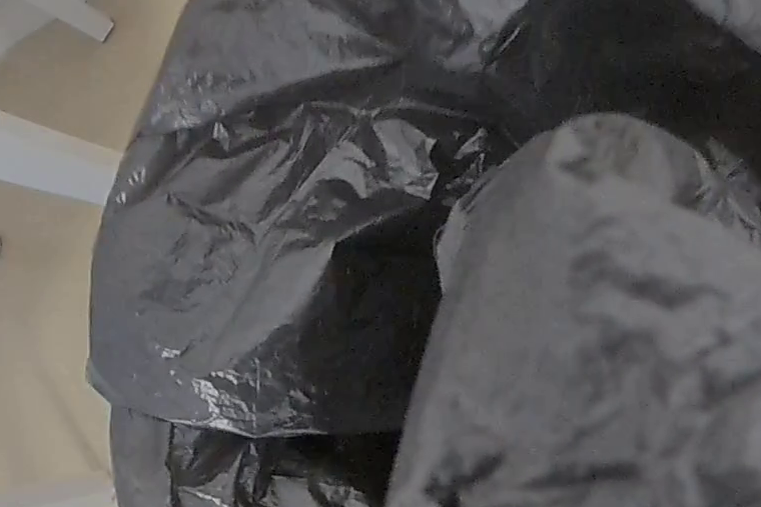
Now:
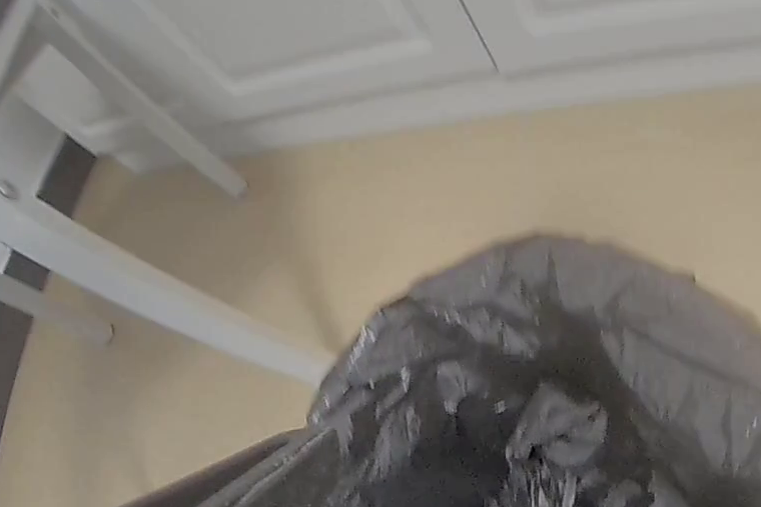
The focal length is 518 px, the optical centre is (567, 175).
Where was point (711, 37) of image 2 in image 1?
out of view
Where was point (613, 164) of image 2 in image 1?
out of view
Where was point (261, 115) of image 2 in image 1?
out of view
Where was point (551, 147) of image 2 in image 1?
out of view
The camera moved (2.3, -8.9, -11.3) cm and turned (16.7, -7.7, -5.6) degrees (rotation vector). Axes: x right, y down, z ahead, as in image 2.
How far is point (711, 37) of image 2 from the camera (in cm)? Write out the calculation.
Same point in image 1: out of view, so can't triangulate
Depth ≈ 48.6 cm
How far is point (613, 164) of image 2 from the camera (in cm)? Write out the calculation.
Same point in image 1: out of view, so can't triangulate
Depth ≈ 54.7 cm
